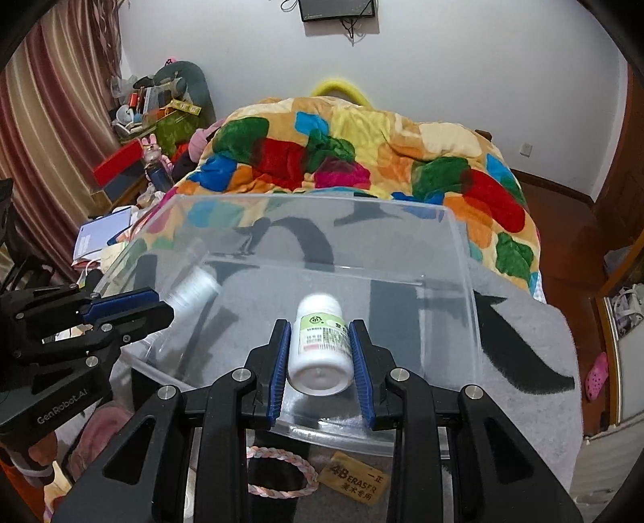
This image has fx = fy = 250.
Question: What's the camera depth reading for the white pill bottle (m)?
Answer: Roughly 0.096m from the viewpoint.

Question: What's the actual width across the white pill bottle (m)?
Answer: Just about 0.025m.

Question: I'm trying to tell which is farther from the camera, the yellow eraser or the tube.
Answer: It would be the tube.

